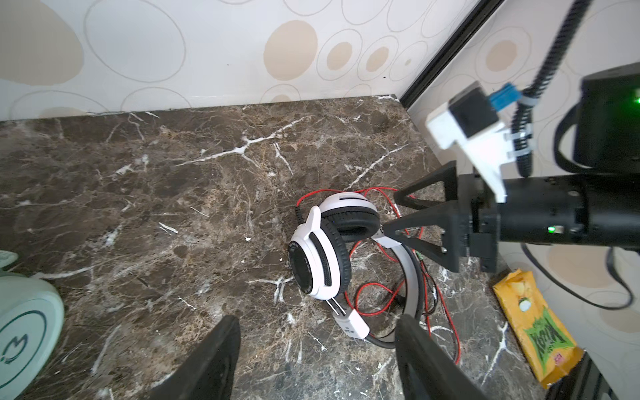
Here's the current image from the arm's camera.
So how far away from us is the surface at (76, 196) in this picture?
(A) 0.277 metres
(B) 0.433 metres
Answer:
A
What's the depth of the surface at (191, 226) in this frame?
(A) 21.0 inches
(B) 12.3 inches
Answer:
B
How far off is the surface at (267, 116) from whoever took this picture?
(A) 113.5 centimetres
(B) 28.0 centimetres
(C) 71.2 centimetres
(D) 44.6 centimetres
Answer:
D
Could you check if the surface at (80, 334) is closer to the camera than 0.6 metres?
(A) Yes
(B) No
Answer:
A
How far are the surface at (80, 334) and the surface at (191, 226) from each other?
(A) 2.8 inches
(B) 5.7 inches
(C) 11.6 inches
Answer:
B
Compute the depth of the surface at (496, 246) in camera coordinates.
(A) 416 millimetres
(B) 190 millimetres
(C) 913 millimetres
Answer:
B
